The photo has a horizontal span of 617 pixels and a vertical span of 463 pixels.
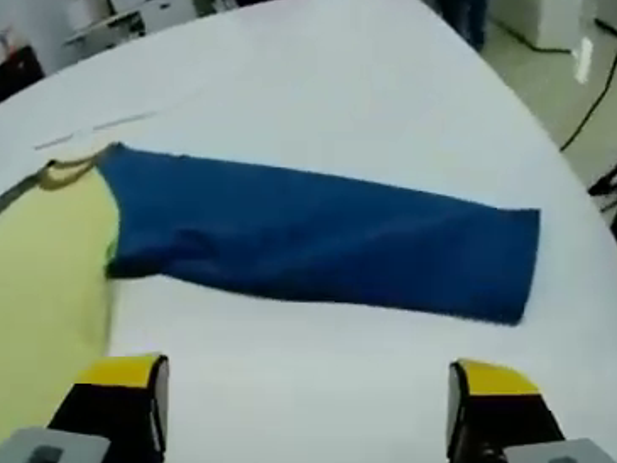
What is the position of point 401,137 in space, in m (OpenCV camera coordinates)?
(0.085, -0.084, 0.312)

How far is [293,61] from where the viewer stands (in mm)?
486

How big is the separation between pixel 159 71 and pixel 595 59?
302.4cm

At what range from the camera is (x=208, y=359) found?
202mm

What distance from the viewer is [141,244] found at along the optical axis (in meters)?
0.266

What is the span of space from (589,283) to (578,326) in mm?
34

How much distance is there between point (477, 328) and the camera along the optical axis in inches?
7.20

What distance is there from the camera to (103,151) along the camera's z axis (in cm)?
40.1

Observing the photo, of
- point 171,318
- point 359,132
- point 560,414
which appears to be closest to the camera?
point 560,414

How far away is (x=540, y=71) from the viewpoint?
1.847m

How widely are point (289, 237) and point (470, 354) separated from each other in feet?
0.461

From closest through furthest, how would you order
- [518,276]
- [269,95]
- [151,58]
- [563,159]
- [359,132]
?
[518,276], [563,159], [359,132], [269,95], [151,58]

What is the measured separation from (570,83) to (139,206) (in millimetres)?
2482

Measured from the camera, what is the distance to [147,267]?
256mm

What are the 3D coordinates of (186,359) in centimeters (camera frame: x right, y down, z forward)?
(-7.4, 8.0, 20.4)

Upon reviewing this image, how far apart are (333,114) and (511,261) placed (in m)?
0.236

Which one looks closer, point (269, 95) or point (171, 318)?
point (171, 318)

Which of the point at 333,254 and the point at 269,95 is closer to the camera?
the point at 333,254

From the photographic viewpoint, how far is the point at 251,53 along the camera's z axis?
0.552 meters

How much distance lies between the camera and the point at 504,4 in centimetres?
218.3

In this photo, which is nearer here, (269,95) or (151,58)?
(269,95)

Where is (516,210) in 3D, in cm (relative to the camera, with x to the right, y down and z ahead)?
(15.0, -1.2, 22.9)

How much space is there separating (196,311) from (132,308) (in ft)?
0.176
